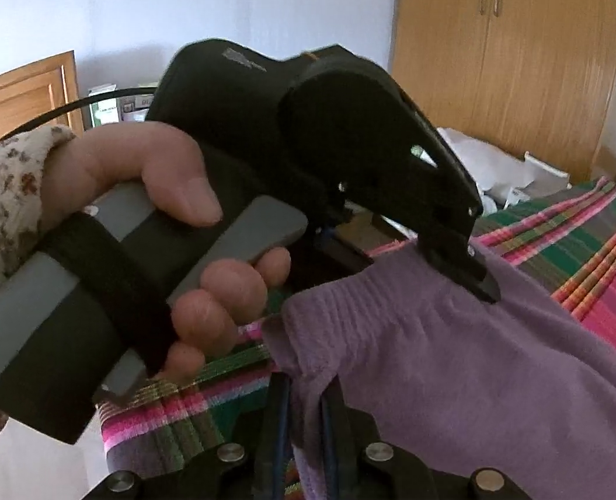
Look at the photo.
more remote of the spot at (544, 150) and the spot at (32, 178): the spot at (544, 150)
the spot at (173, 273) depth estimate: 8.5 cm
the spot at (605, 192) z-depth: 40.4 cm
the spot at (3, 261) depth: 6.3 cm
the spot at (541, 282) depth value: 23.0 cm
